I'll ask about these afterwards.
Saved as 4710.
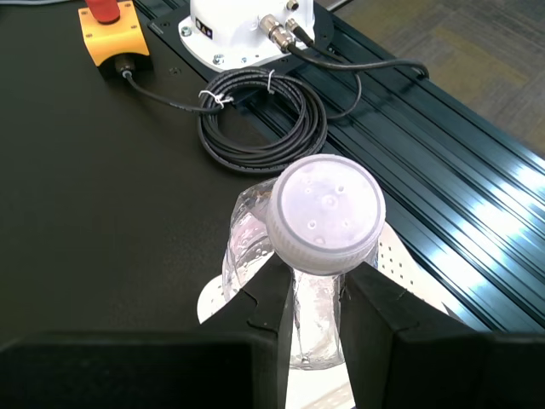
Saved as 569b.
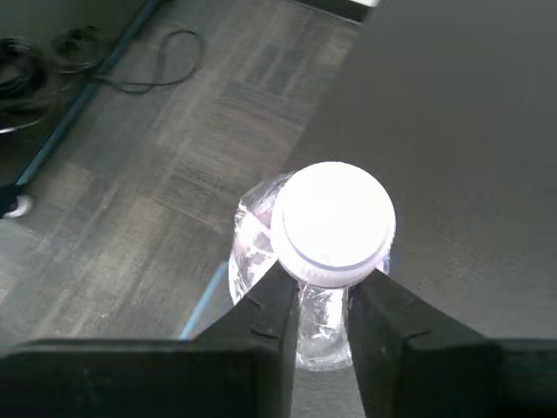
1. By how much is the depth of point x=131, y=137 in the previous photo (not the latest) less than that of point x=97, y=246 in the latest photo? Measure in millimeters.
766 mm
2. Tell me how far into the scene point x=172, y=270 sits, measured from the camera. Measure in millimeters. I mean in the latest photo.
1151 mm
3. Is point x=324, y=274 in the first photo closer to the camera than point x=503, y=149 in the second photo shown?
yes
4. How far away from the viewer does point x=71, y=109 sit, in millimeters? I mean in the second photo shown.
1296 mm
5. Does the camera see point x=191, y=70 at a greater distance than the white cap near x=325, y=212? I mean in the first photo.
yes
